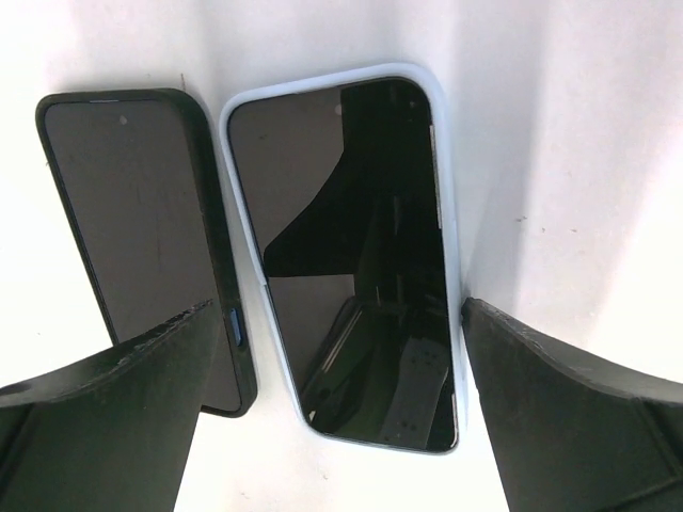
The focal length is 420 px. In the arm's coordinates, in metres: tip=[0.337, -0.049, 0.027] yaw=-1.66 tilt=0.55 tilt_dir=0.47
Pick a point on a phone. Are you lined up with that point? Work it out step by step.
Phone: at (342, 256)
Going straight down, the gripper lands at: (348, 296)
Gap right in the picture ≈ -0.002 m
Gap up in the picture ≈ 0.016 m
Picture right, in the arm's axes = (cos(yaw), sin(yaw)) = (cos(-1.66), sin(-1.66)) = (-0.089, -0.996)
Picture up, in the arm's axes = (-sin(yaw), cos(yaw)) = (0.996, -0.089)
Move = gap right × picture right + gap up × picture up = -0.002 × (-0.089, -0.996) + 0.016 × (0.996, -0.089) = (0.016, 0.001) m
Target = tip + move = (0.337, -0.049) + (0.016, 0.001) = (0.353, -0.048) m
Distance to move = √(0.016² + 0.001²) = 0.016 m
Lined up (within 0.02 m)? 0.016 < 0.02, so yes
